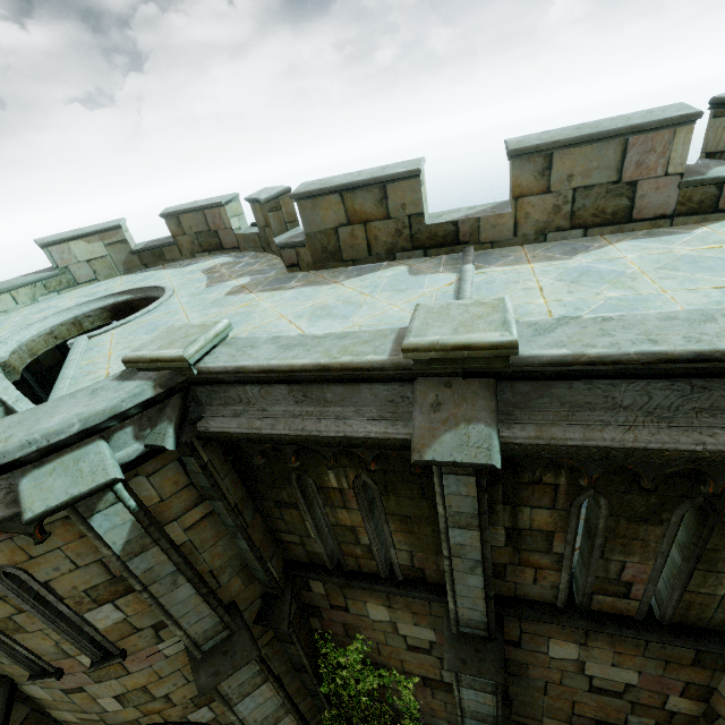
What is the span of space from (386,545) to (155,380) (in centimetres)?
452

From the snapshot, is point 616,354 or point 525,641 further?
point 525,641

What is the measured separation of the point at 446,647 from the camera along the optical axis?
5.66 m

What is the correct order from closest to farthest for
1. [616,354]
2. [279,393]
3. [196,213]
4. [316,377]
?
1. [616,354]
2. [316,377]
3. [279,393]
4. [196,213]

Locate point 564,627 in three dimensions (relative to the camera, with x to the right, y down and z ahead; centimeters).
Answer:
(307, 402, 551)

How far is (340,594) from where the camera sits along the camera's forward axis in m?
6.82

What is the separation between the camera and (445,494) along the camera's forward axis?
13.2 ft

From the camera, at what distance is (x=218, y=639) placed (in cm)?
607

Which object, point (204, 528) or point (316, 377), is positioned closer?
point (316, 377)

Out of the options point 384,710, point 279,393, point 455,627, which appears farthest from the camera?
point 384,710

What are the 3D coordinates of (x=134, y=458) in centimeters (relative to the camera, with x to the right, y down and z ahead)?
(-275, 115, 436)

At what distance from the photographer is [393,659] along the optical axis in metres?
7.39

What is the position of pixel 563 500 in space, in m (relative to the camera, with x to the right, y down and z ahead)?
(2.34, 1.60, 4.21)

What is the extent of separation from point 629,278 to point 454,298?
2.01m

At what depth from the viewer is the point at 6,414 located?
6781 mm

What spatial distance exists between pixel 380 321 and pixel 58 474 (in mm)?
3944

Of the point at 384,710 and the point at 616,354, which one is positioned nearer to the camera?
the point at 616,354

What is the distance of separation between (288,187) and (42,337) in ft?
21.7

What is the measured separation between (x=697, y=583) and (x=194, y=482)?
6.62 metres

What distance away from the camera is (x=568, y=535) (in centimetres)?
446

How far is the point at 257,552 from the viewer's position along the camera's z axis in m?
6.00

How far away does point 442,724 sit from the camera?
319 inches

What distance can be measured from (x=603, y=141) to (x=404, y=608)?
318 inches
